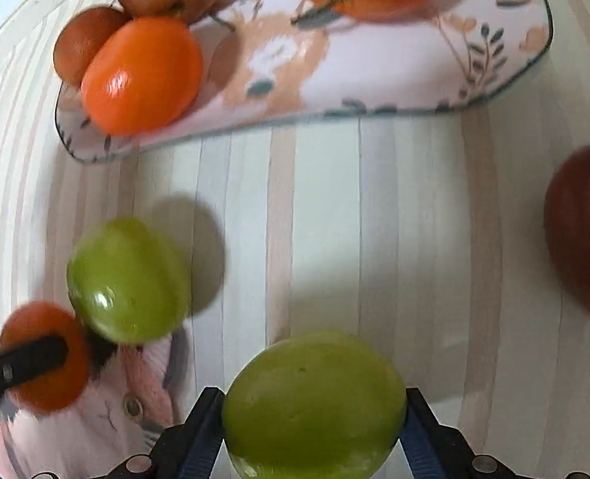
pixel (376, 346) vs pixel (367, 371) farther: Pixel (376, 346).
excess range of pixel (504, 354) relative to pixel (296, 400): 2.5 cm.
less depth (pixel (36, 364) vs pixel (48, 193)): Pixel (36, 364).
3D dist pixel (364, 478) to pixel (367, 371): 3.2 cm.
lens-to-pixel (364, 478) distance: 8.1 cm.
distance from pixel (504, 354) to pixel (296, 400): 8.2 cm.
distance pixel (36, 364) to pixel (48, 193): 14.3 cm.
